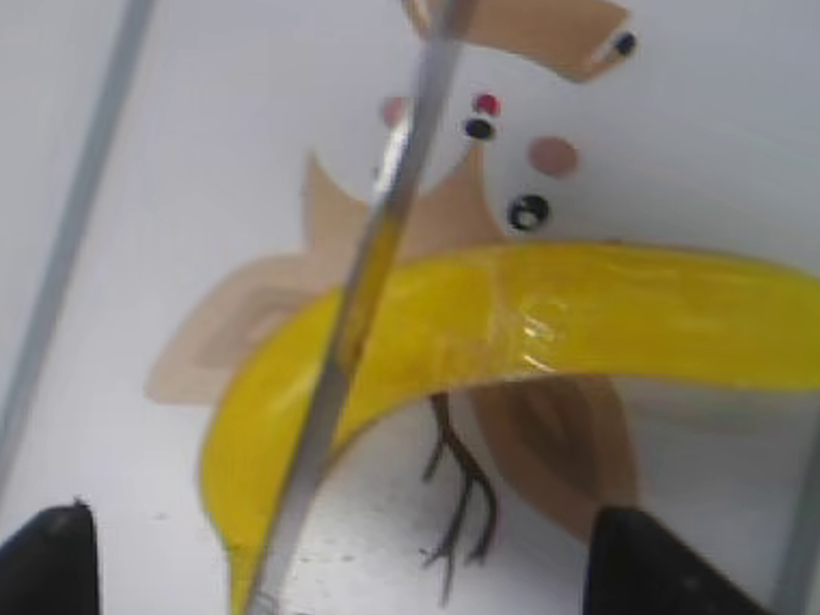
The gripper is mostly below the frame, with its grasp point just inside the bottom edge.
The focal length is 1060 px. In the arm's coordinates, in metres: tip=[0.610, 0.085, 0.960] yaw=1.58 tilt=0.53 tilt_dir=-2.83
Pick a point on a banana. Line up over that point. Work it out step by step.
Banana: pixel (596, 329)
Where the gripper would land: (441, 518)
Offset right in the picture ~ 0.040 m
Offset up in the picture ~ 0.048 m
Picture right, in the arm's axes = (cos(yaw), sin(yaw)) = (cos(1.58), sin(1.58)) = (-0.009, 1.000)
Picture up, in the arm's axes = (-sin(yaw), cos(yaw)) = (-1.000, -0.009)
Move = offset right * picture right + offset up * picture up = 0.040 * (-0.009, 1.000) + 0.048 * (-1.000, -0.009) = (-0.048, 0.040) m
Target = tip + move = (0.610, 0.085) + (-0.048, 0.040) = (0.562, 0.125) m
Length of the move = sqrt((-0.048)**2 + 0.040**2) = 0.062 m
Lined up before the move (within 0.02 m)? 0.062 >= 0.02, so no
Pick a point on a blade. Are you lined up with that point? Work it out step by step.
Blade: pixel (359, 298)
Where the gripper would land: (441, 518)
Offset right in the picture ~ -0.017 m
Offset up in the picture ~ 0.056 m
Picture right, in the arm's axes = (cos(yaw), sin(yaw)) = (cos(1.58), sin(1.58)) = (-0.009, 1.000)
Picture up, in the arm's axes = (-sin(yaw), cos(yaw)) = (-1.000, -0.009)
Move = offset right * picture right + offset up * picture up = -0.017 * (-0.009, 1.000) + 0.056 * (-1.000, -0.009) = (-0.056, -0.018) m
Target = tip + move = (0.610, 0.085) + (-0.056, -0.018) = (0.554, 0.067) m
Length of the move = sqrt((-0.056)**2 + (-0.018)**2) = 0.059 m
Lined up (within 0.02 m)? 0.059 >= 0.02, so no
